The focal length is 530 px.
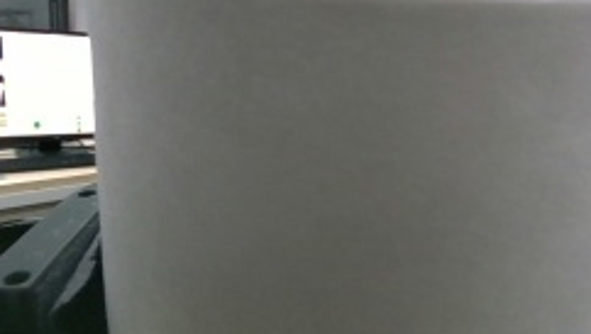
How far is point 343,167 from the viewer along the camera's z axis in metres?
0.04

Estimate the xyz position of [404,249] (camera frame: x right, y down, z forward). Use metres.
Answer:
(0.009, 0.007, 0.046)

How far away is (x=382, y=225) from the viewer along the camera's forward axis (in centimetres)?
4.6

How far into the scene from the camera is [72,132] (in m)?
1.81

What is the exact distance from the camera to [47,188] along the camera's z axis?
1.48 metres

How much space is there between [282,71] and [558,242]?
0.096ft

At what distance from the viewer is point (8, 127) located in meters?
1.66

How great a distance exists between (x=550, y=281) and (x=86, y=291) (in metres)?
0.06

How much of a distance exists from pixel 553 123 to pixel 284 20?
0.02 meters

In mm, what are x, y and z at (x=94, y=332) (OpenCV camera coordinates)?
(-29, 24, 76)

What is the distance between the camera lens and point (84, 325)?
0.07m

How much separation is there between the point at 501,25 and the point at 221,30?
2.2cm

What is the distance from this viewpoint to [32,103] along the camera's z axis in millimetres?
1700

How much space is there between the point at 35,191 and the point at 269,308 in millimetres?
1576

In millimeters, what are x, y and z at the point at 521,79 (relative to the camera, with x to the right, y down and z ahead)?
(18, -7, 41)

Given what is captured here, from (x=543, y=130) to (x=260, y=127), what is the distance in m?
0.02

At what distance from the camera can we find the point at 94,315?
0.248 feet

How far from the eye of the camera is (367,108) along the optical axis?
42mm
